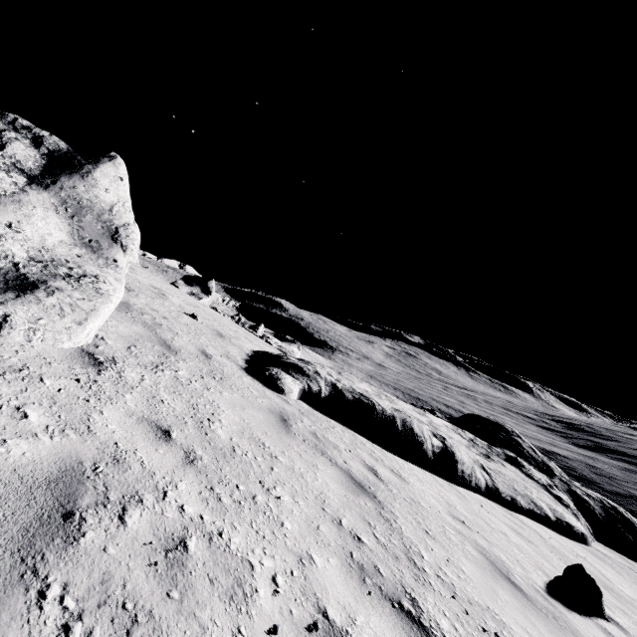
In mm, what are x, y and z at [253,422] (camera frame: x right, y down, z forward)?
(-987, 1574, 4820)

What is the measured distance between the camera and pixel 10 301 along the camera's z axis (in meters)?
3.36

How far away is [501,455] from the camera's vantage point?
17.2 metres

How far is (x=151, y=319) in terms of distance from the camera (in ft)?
23.3

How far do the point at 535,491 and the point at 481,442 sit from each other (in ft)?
13.0

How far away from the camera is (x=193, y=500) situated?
2.57 meters

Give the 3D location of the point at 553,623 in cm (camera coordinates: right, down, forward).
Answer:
(312, 405, 423)

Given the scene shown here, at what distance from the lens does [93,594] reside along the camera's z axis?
1567mm

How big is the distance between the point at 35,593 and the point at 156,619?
573 mm

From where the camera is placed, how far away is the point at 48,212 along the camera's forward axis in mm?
4562

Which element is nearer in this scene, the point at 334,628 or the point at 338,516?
the point at 334,628

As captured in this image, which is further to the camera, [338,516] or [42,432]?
[338,516]

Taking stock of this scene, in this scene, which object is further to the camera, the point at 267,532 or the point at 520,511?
the point at 520,511

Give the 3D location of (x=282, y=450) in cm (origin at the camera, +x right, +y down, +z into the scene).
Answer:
(-51, 185, 447)

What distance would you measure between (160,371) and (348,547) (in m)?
3.31

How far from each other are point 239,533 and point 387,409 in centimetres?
733

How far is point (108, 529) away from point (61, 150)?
18.6 ft

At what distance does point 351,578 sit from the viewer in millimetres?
2779

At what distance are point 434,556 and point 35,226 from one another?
683 centimetres

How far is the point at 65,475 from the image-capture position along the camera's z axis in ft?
6.88

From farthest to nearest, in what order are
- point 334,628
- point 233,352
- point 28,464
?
1. point 233,352
2. point 334,628
3. point 28,464

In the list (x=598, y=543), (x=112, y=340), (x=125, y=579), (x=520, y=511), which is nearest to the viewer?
(x=125, y=579)

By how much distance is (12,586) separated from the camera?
1.42 meters
